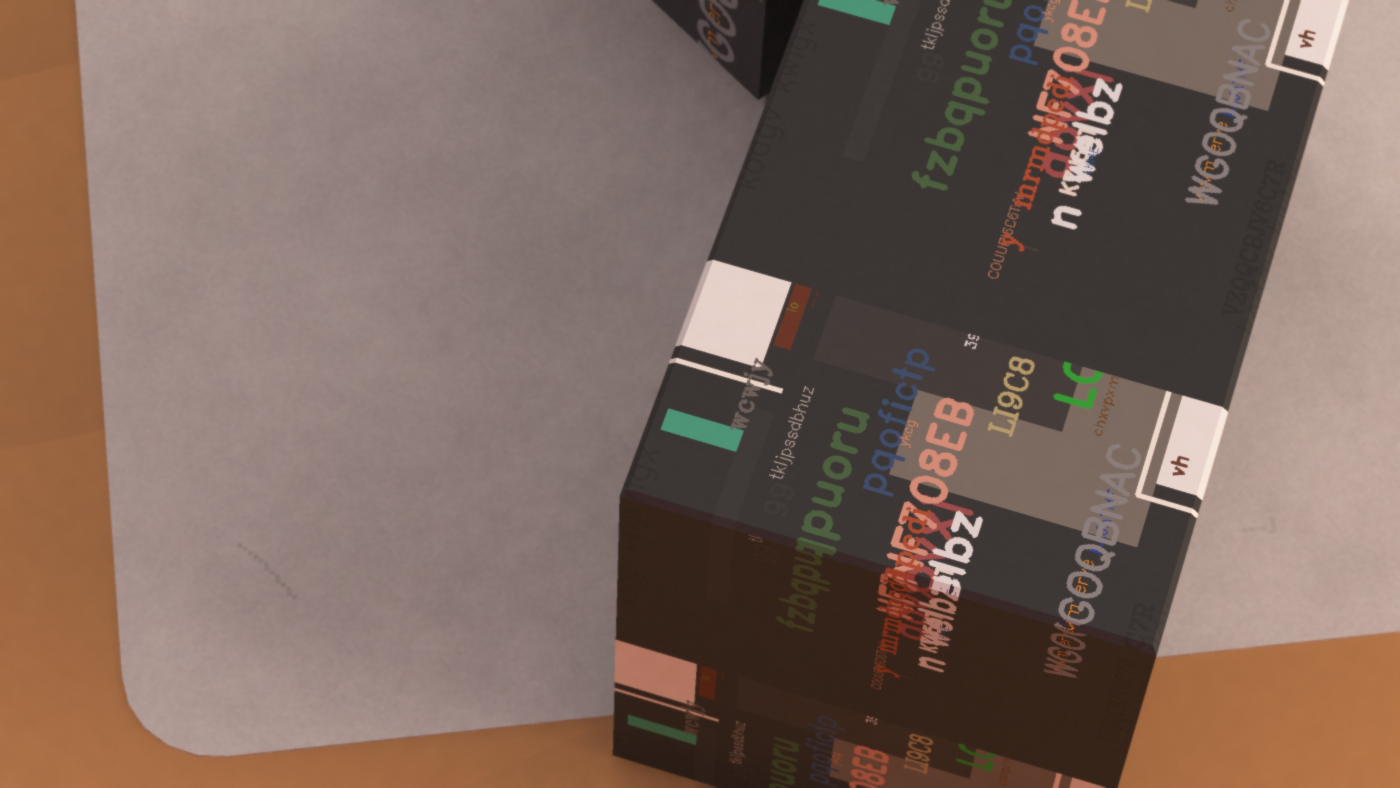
what is distance of point (407, 311) to the camera
(in centimeters)
Answer: 58.1
What is the true 3D distance from point (1045, 583) to point (559, 590) in centimeters?
Answer: 10.2
Let me check the distance from point (943, 741) to point (767, 577). (in centimeters)
Answer: 3.9
Does point (1045, 583) or point (559, 590) sit farther from the camera?
Answer: point (559, 590)
camera to point (64, 634) distance pls
(in centimeters)
Answer: 55.6
